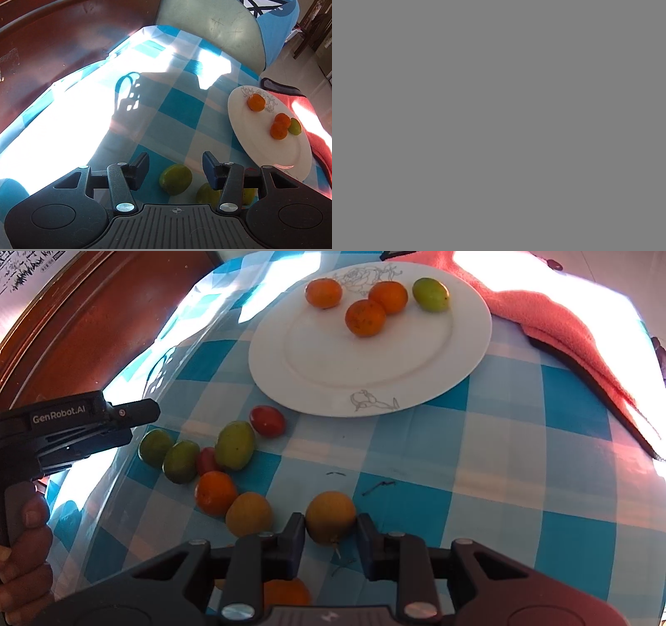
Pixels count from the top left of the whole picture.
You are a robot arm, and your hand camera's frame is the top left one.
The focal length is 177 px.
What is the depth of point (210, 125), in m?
0.250
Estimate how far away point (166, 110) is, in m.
0.239
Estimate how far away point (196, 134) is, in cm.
23.0
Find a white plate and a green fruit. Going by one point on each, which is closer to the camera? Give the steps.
White plate: pixel (255, 139), depth ≈ 25.4 cm
Green fruit: pixel (176, 178), depth ≈ 16.1 cm
Compare the depths: 16.1 < 25.4
Closer: green fruit
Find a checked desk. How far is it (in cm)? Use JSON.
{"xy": [177, 106], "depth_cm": 25.1}
